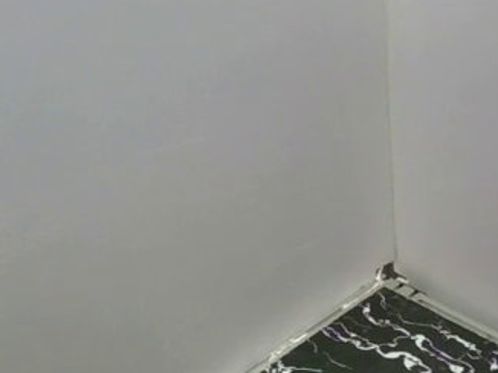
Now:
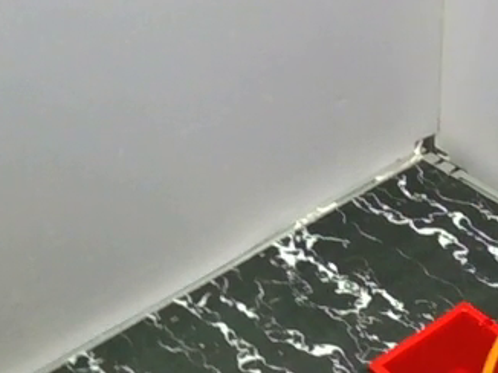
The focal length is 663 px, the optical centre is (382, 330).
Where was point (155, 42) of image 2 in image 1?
[136, 216]
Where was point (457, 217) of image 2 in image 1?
[419, 340]
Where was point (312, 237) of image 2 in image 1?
[287, 369]
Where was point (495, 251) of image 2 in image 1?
[456, 369]
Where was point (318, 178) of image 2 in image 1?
[289, 313]
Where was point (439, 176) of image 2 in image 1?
[400, 301]
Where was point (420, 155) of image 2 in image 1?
[381, 281]
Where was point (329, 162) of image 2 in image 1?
[298, 298]
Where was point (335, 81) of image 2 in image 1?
[298, 228]
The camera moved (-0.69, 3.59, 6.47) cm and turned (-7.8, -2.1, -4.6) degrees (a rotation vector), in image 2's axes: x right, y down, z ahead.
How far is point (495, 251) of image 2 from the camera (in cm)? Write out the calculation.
Match in image 1: (456, 369)
Lens distortion: small
Corrected for the turn = (456, 369) rotated by (7.8, 2.1, 4.6) degrees = (481, 285)
Disparity in y = 285 - 251 = 34 px
Pixels from centre = 285 - 330 = -45 px
Depth = (focal length · move down - pixels from centre · move ahead) / disparity = (663 · 3.59 - (-45) · 6.47) / 34 = (2380.17 - (-291.15)) / 34 = 2671.32 / 34 = 78.6 cm
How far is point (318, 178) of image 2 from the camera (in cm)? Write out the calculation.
Match in image 1: (289, 313)
Lens distortion: small
Corrected for the turn = (289, 313) rotated by (7.8, 2.1, 4.6) degrees = (318, 216)
Disparity in y = 216 - 178 = 38 px
Pixels from centre = 216 - 330 = -114 px
Depth = (focal length · move down - pixels from centre · move ahead) / disparity = (663 · 3.59 - (-114) · 6.47) / 38 = (2380.17 - (-737.58)) / 38 = 3117.75 / 38 = 82.0 cm
